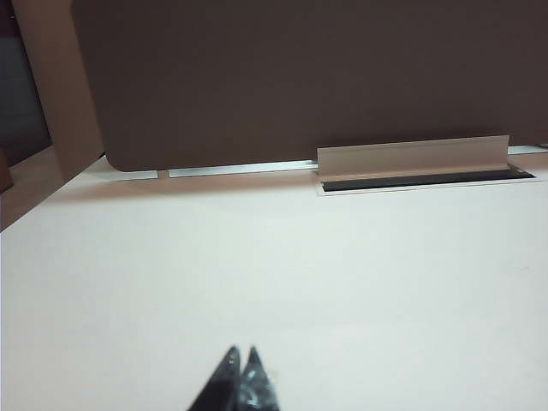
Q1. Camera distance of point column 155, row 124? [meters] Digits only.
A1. 0.763

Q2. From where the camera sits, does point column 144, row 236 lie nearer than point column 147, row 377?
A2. Nope

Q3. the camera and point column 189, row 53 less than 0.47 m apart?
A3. Nope

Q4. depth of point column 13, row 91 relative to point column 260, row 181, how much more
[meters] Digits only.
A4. 2.571

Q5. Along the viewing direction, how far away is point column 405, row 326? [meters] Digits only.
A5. 0.362

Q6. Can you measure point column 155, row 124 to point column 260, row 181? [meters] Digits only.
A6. 0.235

